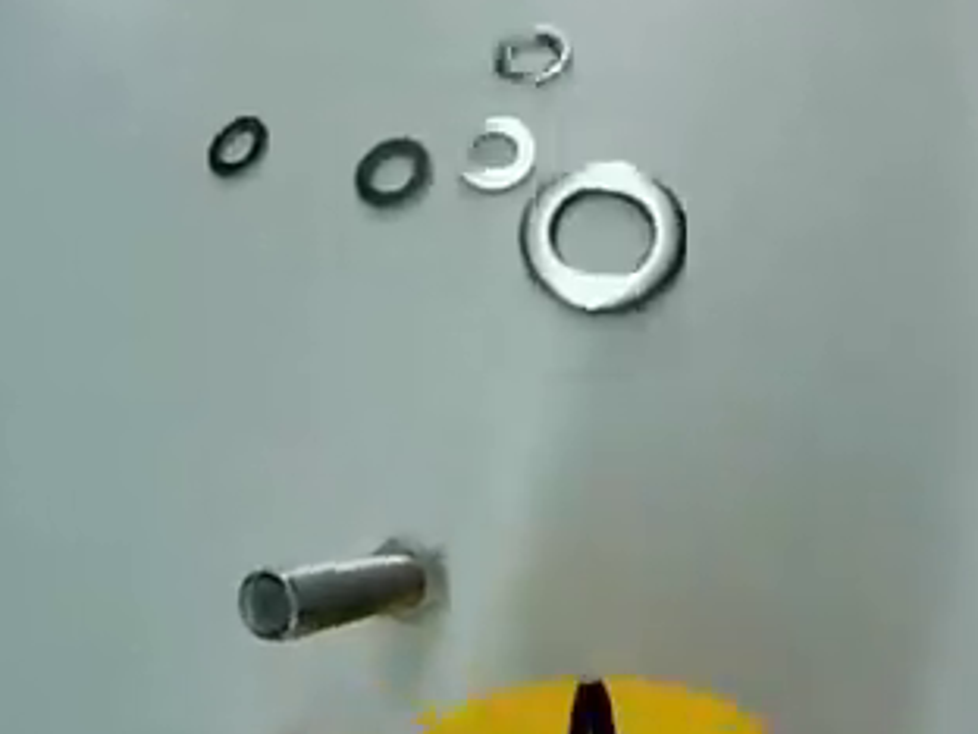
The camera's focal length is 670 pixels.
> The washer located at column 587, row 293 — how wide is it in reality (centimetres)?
about 3.7 centimeters
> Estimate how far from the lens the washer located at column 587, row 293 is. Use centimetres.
about 14.2 centimeters
